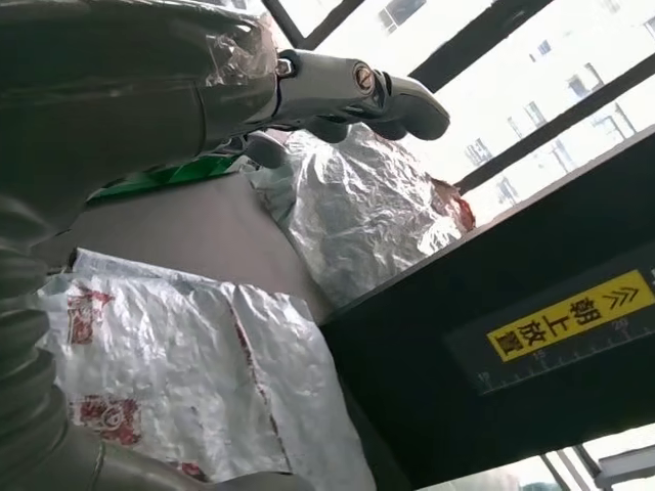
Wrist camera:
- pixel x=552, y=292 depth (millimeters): 251
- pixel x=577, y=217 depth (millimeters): 237
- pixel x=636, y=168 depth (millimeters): 218
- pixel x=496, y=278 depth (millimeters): 265
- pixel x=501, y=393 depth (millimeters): 278
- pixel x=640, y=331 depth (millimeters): 233
